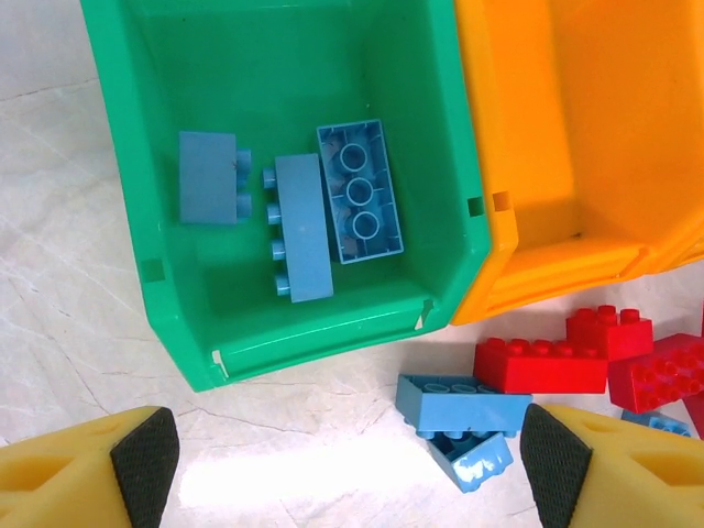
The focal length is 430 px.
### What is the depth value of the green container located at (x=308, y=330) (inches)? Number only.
7.0

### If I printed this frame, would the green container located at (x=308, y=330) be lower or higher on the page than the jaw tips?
higher

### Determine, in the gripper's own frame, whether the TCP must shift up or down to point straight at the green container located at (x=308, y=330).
down

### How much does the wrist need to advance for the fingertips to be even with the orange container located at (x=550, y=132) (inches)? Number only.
7.5

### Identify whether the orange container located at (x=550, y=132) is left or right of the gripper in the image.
right

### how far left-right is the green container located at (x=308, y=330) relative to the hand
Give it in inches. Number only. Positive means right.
-0.6

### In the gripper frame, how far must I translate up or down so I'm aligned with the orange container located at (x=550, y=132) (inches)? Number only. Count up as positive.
1.3

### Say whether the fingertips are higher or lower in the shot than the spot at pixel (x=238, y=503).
higher

